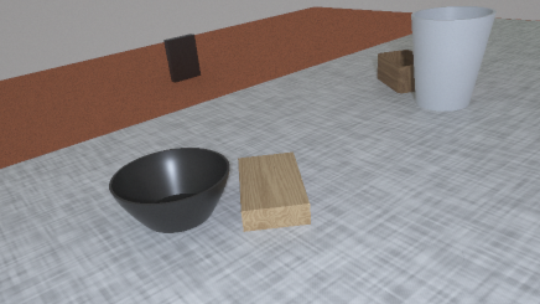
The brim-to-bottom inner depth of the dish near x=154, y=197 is 3.6 centimeters.
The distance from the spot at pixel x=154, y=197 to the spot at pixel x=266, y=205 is 11.1 centimeters.
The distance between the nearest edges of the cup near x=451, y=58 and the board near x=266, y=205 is 20.2 centimeters.
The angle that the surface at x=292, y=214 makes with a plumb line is 0°.
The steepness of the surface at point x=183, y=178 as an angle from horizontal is 60°.
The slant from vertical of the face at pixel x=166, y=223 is 30°.
